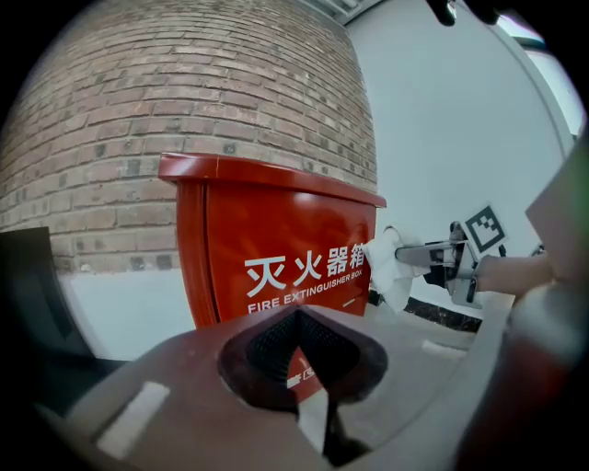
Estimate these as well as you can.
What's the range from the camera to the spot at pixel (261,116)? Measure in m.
0.353 m

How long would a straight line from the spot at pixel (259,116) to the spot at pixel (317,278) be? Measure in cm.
49.1 cm

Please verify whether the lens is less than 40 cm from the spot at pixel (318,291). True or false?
True

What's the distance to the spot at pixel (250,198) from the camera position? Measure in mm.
131 mm

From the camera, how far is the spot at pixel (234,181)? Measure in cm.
11.5 cm

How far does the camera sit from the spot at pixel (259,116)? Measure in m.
0.349 m

